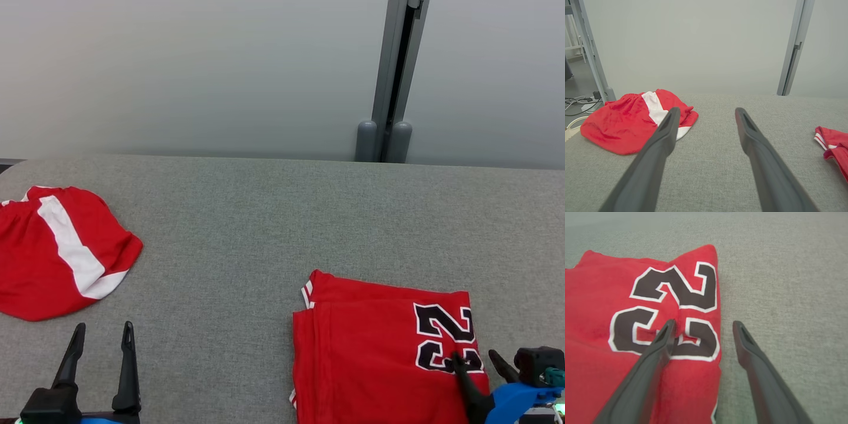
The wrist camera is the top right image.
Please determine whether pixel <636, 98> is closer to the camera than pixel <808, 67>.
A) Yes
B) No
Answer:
A)
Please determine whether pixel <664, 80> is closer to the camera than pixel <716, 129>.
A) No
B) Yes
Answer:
A)
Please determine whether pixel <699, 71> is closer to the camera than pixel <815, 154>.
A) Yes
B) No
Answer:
B)
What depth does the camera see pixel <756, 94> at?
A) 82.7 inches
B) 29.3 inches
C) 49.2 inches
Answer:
B)
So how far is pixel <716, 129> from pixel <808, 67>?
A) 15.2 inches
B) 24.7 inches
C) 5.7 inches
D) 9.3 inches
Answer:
B)
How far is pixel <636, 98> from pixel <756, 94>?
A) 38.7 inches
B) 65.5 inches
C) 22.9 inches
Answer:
C)
